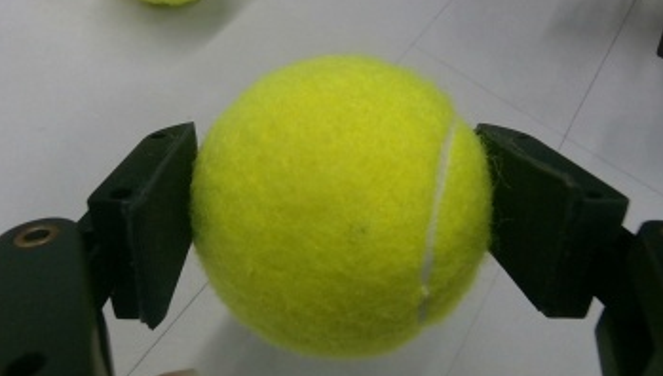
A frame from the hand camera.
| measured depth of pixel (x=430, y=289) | 6.7 centimetres |
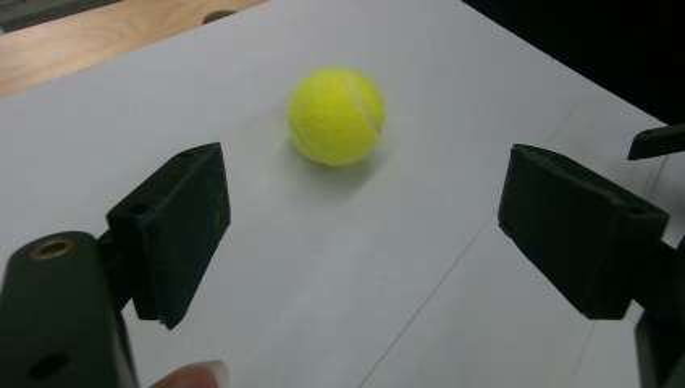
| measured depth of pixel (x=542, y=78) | 37.5 centimetres |
